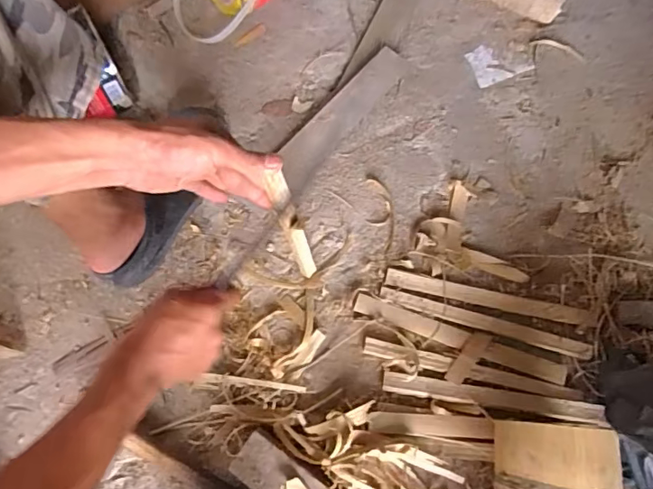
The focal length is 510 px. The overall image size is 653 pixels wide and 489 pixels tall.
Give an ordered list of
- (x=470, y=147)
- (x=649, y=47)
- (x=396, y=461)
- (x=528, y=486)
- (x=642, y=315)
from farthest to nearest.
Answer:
(x=649, y=47)
(x=470, y=147)
(x=642, y=315)
(x=396, y=461)
(x=528, y=486)

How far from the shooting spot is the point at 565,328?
676 mm

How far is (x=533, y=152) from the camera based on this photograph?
772 mm

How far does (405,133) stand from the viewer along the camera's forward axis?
2.522 ft

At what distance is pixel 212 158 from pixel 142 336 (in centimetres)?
16.9

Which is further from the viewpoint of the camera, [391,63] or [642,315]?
[391,63]

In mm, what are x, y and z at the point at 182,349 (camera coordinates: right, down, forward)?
(-131, 95, 458)

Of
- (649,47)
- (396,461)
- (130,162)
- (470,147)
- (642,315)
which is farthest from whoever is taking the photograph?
(649,47)

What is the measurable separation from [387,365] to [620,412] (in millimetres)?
250

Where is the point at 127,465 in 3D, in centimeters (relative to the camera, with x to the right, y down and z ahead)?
(-25.4, 28.2, 63.9)

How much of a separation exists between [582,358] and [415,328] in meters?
0.211

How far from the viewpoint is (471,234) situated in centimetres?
72.1

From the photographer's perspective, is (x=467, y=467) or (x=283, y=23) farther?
(x=283, y=23)

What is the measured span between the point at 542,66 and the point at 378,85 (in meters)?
0.265

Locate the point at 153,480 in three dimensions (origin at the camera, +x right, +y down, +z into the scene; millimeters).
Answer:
(-219, 298, 636)

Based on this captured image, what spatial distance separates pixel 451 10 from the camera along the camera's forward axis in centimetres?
84.6

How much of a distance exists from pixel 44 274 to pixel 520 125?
73.1cm

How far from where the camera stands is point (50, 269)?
713 millimetres

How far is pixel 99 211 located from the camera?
0.588 metres

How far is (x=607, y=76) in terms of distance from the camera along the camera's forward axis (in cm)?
83.0

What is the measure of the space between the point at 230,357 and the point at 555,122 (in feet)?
1.941

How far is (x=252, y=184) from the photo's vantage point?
468mm
